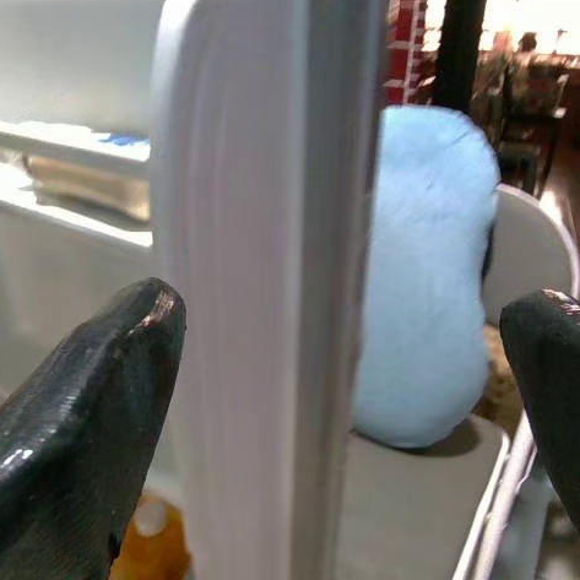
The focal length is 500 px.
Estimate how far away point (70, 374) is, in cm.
6.6
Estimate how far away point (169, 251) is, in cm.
23.1
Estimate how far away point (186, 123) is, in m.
0.210
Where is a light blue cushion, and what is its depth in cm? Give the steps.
Location: (422, 370)
Edge pixels: (415, 446), (447, 110)
Size in the image = √((447 - 415)² + (446 - 110)²) = 338 px
Actual size ≈ 42.3 cm
Distance = focal length · actual size / size in the image = 500 · 42.3 / 338 = 62.6 cm
